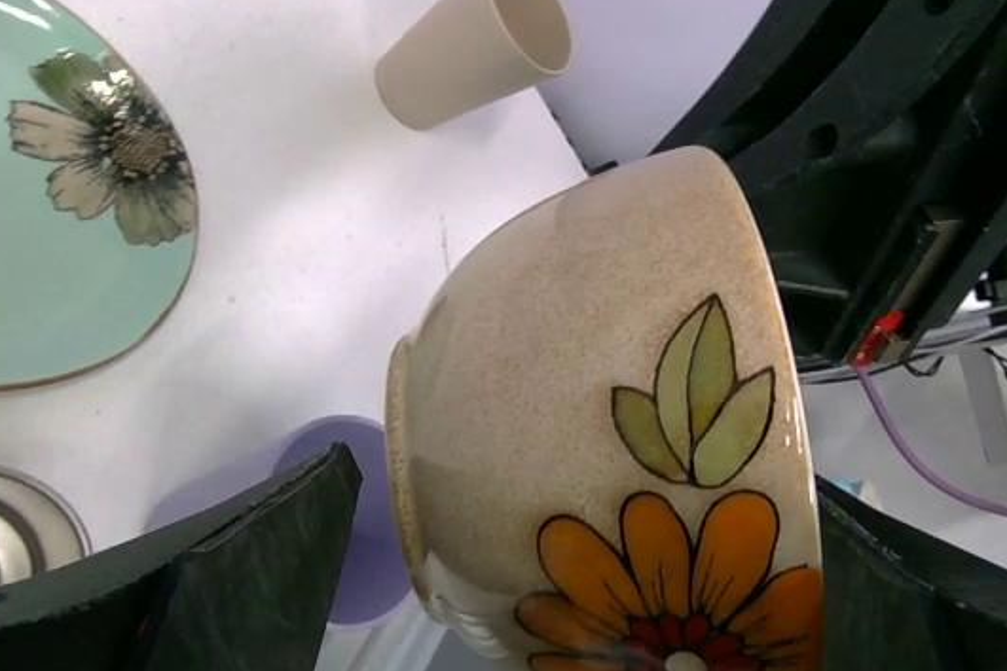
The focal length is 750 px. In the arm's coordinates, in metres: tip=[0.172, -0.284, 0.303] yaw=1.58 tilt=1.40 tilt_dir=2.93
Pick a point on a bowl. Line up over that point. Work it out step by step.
Bowl: at (604, 489)
Spot straight below the gripper: (35, 576)
Offset right in the picture ~ -0.029 m (as if seen from straight overhead; perspective puts the point's pixel right of the landing spot)
Offset up in the picture ~ -0.017 m (as if seen from straight overhead; perspective puts the point's pixel above the landing spot)
Picture right, in the arm's axes = (cos(yaw), sin(yaw)) = (cos(1.58), sin(1.58)) = (-0.009, 1.000)
Picture up, in the arm's axes = (-sin(yaw), cos(yaw)) = (-1.000, -0.009)
Move = offset right * picture right + offset up * picture up = -0.029 * (-0.009, 1.000) + (-0.017) * (-1.000, -0.009) = (0.017, -0.029) m
New position = tip + move = (0.172, -0.284) + (0.017, -0.029) = (0.189, -0.313) m
Distance to move = sqrt(0.017**2 + (-0.029)**2) = 0.034 m
Lined up already (within 0.02 m)? 0.034 >= 0.02, so no
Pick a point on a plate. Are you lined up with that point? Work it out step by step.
Plate: at (84, 171)
Spot straight below the gripper: (35, 576)
Offset right in the picture ~ -0.034 m (as if seen from straight overhead; perspective puts the point's pixel right of the landing spot)
Offset up in the picture ~ 0.189 m
Picture right, in the arm's axes = (cos(yaw), sin(yaw)) = (cos(1.58), sin(1.58)) = (-0.009, 1.000)
Picture up, in the arm's axes = (-sin(yaw), cos(yaw)) = (-1.000, -0.009)
Move = offset right * picture right + offset up * picture up = -0.034 * (-0.009, 1.000) + 0.189 * (-1.000, -0.009) = (-0.189, -0.036) m
New position = tip + move = (0.172, -0.284) + (-0.189, -0.036) = (-0.017, -0.320) m
Distance to move = sqrt((-0.189)**2 + (-0.036)**2) = 0.192 m
Lined up (within 0.02 m)? 0.192 >= 0.02, so no
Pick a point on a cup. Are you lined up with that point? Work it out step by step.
Cup: at (494, 38)
Spot straight below the gripper: (35, 576)
Offset right in the picture ~ 0.125 m
Offset up in the picture ~ 0.339 m
Picture right, in the arm's axes = (cos(yaw), sin(yaw)) = (cos(1.58), sin(1.58)) = (-0.009, 1.000)
Picture up, in the arm's axes = (-sin(yaw), cos(yaw)) = (-1.000, -0.009)
Move = offset right * picture right + offset up * picture up = 0.125 * (-0.009, 1.000) + 0.339 * (-1.000, -0.009) = (-0.340, 0.122) m
New position = tip + move = (0.172, -0.284) + (-0.340, 0.122) = (-0.168, -0.162) m
Distance to move = sqrt((-0.340)**2 + 0.122**2) = 0.361 m
Lined up (within 0.02 m)? 0.361 >= 0.02, so no
